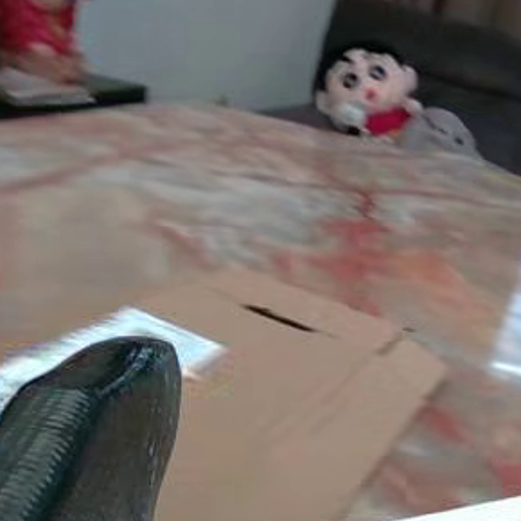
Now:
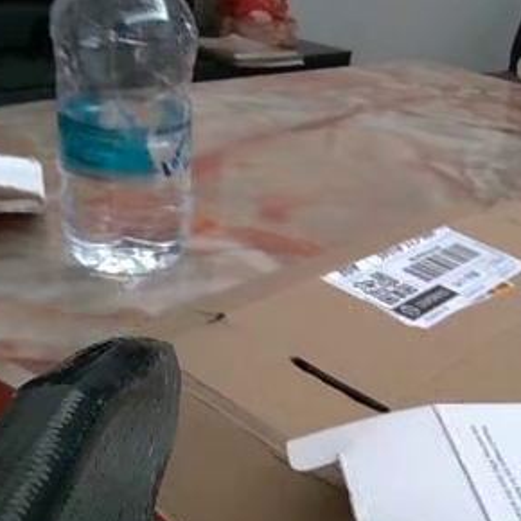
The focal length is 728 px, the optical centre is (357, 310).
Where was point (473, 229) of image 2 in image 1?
[163, 308]
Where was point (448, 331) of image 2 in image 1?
hidden
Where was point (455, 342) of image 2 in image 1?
hidden
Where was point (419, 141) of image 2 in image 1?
[155, 195]
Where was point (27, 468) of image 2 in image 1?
on the gripper
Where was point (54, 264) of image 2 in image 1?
out of view
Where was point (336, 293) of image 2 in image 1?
out of view
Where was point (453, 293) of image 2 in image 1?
hidden
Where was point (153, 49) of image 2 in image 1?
out of view
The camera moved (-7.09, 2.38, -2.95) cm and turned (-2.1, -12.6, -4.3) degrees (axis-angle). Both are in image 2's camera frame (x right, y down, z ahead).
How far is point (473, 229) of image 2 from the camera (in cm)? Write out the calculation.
Same point in image 1: (163, 308)
Lens distortion: small
Without the rotation = (163, 308) rotated by (2.1, 12.6, 4.3) degrees = (329, 274)
Shift in x = 329 - 473 = -144 px
Pixels from centre = 329 - 357 = -28 px
Depth = (focal length * move right - pixels from centre * move ahead) / shift = (728 * (-7.09) - (-28) * (-2.95)) / (-144) = (-5161.52 - 82.6) / (-144) = -5244.12 / (-144) = 36.4 cm
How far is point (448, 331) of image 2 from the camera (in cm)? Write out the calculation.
Same point in image 1: hidden, so can't triangulate
Depth by eye ≈ 27.4 cm
